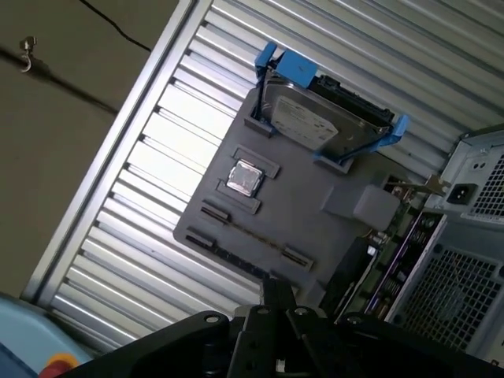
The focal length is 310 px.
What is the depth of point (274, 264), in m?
0.372
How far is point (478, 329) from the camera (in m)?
0.223
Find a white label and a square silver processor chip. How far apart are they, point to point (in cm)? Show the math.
White label: at (293, 120), depth ~ 29.3 cm
Square silver processor chip: at (244, 180), depth ~ 36.0 cm
Difference across the image ~ 7.3 cm
Depth difference = 36.0 - 29.3 = 6.7 cm
Distance = sqrt(difference across the image**2 + depth difference**2) = sqrt(7.3**2 + 6.7**2) = 9.9 cm
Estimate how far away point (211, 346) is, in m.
0.105
